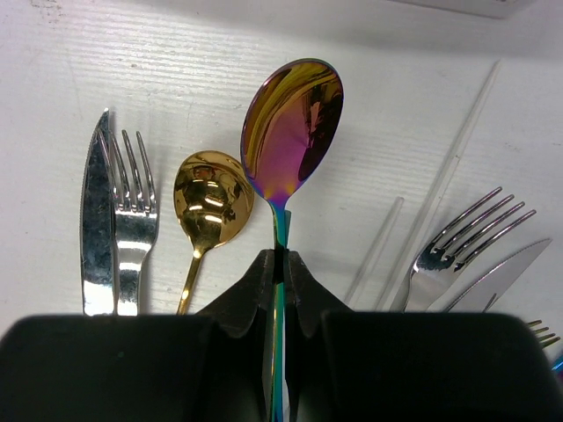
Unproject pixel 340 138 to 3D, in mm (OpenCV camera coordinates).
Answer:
(32, -36, 176)

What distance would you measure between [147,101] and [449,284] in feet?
0.608

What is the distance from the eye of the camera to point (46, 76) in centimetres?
17.5

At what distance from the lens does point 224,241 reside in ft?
0.559

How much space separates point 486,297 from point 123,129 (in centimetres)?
21.2

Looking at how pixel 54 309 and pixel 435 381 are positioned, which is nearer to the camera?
pixel 435 381

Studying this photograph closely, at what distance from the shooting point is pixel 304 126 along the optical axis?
130 millimetres

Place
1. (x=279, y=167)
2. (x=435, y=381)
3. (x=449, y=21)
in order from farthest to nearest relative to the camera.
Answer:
(x=449, y=21), (x=279, y=167), (x=435, y=381)

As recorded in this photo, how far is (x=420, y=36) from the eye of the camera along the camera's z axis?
16.8 cm

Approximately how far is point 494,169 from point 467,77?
0.048 metres

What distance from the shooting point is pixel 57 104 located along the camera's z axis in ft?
0.582

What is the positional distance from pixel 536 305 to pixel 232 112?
0.191 m

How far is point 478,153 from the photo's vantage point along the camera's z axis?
175 millimetres

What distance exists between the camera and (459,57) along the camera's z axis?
0.169 metres

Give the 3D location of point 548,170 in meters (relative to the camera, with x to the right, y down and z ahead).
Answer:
(0.138, -0.020, 0.175)

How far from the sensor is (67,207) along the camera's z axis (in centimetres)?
18.5

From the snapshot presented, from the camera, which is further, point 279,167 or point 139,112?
point 139,112
